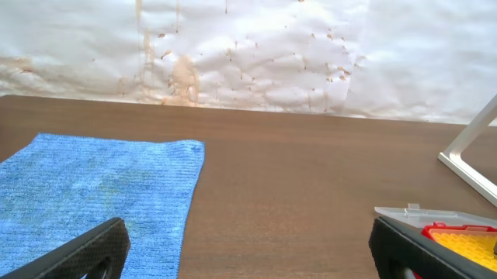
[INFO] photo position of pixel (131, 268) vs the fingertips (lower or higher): lower
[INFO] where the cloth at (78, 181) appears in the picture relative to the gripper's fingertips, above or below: above
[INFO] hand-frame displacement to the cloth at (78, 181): 25 cm to the left, then 14 cm down, then 20 cm forward
